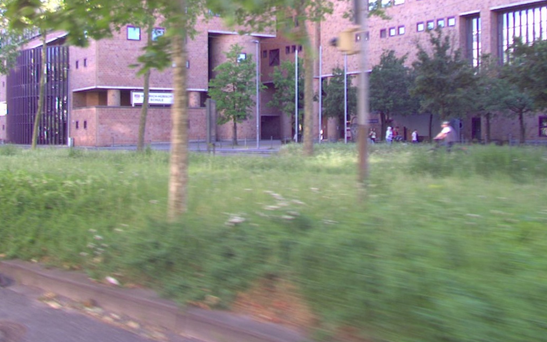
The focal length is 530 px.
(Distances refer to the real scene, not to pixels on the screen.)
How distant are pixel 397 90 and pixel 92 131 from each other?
3271cm

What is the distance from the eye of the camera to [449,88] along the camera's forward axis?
27.9 meters

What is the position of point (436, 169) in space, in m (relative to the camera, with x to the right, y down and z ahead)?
(4.47, -0.05, 14.42)

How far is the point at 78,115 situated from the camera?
5918 centimetres

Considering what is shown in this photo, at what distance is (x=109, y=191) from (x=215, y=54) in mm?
57098

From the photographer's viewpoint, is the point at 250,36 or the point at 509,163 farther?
the point at 250,36

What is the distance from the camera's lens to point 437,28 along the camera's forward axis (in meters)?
27.5

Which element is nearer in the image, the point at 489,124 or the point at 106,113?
the point at 489,124

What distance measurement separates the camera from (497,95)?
3526 centimetres

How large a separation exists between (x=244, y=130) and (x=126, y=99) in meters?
14.9

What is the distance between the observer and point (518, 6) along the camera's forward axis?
4556 cm

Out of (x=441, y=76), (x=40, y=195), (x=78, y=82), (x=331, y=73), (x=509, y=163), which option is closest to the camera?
(x=40, y=195)

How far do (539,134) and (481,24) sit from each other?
11238 mm

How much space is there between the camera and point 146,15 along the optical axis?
6995 mm

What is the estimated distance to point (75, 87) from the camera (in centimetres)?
5994

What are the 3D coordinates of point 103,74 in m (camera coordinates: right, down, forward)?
(-17.93, -9.92, 55.67)

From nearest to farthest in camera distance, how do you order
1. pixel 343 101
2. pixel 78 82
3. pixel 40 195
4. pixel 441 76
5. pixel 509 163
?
pixel 40 195
pixel 509 163
pixel 441 76
pixel 343 101
pixel 78 82

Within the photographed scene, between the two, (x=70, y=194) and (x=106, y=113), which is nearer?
(x=70, y=194)

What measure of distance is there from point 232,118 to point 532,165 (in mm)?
38771

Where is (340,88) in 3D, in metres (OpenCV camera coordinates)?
(6.05, -7.25, 47.20)

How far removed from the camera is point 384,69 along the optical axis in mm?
50702

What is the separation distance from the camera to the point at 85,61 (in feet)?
189

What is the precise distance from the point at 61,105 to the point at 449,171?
57.2m
